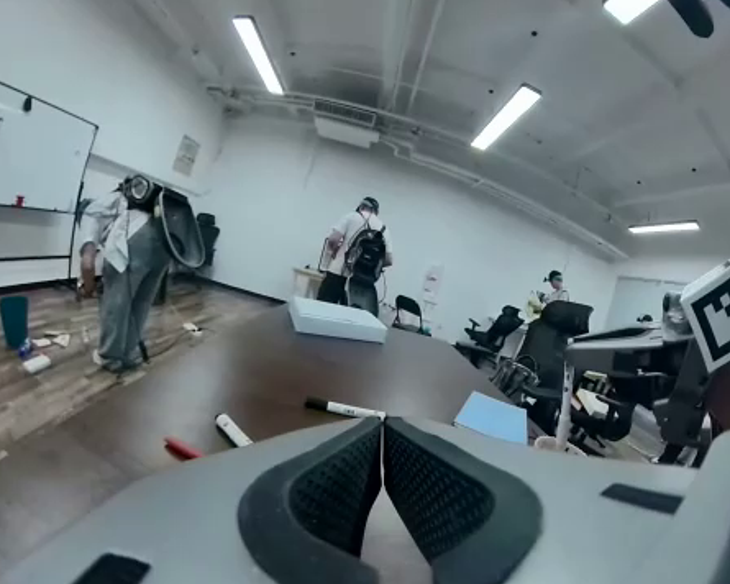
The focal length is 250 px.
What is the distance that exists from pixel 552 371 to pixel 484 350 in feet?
7.769

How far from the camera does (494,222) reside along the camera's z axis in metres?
3.873

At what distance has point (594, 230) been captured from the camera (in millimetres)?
3588

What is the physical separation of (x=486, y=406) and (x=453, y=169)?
378.4 cm

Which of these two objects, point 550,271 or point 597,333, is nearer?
point 597,333

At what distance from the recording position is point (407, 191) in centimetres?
387.3

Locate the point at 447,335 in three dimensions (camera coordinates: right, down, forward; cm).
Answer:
(138.9, 74.1, 402.1)

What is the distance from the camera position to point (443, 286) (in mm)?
3964

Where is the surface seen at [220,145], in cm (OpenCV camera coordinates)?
(-265.9, -267.6, 383.5)

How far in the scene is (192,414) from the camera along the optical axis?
11.35 inches

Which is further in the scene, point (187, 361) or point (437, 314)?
point (437, 314)

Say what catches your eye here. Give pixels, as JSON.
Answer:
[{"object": "whiteboard", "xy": [30, 150]}]

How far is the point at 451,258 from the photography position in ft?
12.895

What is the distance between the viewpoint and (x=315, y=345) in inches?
27.19

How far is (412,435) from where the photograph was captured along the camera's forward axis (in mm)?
86

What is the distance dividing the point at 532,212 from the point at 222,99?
5674mm

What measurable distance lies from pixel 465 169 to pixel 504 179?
0.773 m

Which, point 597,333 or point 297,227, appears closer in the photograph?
point 597,333
